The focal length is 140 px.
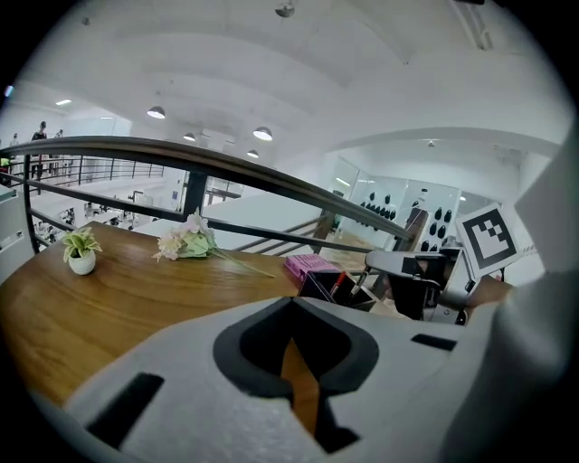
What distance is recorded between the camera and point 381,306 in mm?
350

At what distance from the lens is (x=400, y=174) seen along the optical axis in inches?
105.42

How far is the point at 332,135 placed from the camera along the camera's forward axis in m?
2.36

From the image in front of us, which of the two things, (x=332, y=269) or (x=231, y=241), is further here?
(x=231, y=241)

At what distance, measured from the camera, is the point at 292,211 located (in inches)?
85.13

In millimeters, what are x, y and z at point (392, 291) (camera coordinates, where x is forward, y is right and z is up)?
(160, 151, -90)

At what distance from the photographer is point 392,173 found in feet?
9.47

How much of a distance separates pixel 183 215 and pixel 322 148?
10.614ft

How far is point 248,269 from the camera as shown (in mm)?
353

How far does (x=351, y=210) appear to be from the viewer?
0.61 metres

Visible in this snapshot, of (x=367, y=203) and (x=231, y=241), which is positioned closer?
(x=231, y=241)

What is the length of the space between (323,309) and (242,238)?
6.372 ft

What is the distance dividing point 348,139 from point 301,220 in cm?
161.8

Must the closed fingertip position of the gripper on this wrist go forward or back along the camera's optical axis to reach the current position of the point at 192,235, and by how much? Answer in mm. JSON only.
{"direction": "forward", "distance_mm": 180}

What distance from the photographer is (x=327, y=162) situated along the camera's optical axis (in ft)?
9.86

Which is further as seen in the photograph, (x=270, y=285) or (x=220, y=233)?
(x=220, y=233)

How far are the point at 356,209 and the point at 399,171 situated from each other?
3.45 m

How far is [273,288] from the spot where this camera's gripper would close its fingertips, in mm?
230

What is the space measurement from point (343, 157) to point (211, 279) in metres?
3.88

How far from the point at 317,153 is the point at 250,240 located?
9.104 feet

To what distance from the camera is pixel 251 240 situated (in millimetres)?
1941

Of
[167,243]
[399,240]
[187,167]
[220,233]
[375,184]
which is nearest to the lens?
[167,243]

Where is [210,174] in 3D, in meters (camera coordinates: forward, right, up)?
(0.379, -0.249, 0.178)

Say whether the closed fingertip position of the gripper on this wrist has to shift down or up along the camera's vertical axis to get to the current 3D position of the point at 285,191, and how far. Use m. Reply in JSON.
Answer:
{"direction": "up", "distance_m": 0.194}

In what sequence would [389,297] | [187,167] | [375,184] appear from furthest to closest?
[375,184]
[187,167]
[389,297]

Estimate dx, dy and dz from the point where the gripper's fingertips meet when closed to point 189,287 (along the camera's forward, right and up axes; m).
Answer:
(0.115, -0.207, -0.061)

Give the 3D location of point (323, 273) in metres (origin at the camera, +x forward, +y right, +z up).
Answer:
(0.227, 0.060, -0.076)
